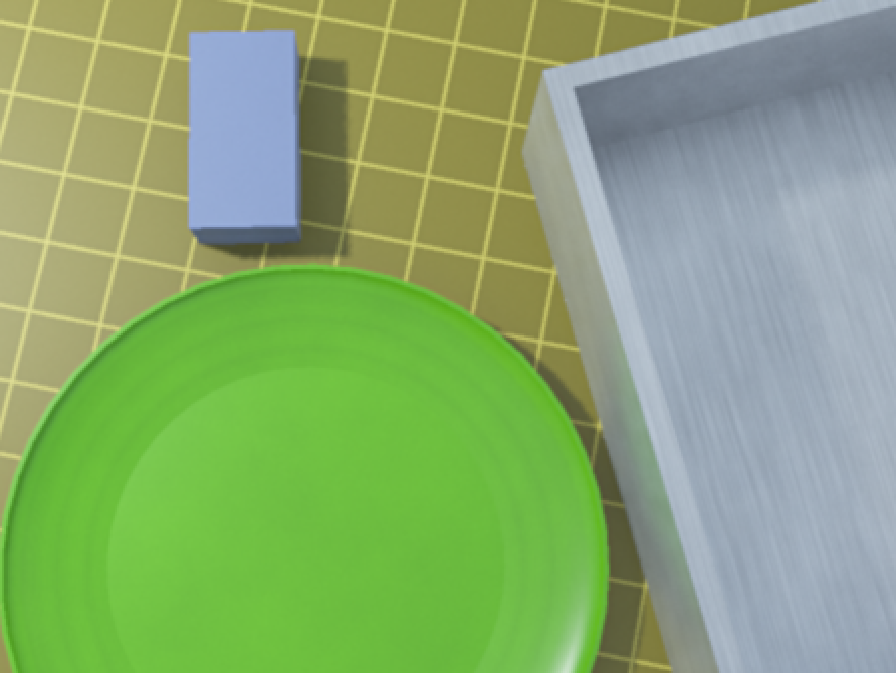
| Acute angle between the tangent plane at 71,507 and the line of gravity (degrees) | 74 |
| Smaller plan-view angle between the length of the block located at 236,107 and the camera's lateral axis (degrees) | 88 |
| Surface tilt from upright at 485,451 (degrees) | 77 |
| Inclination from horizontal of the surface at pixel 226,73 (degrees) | 0 |
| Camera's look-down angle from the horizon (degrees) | 79 |
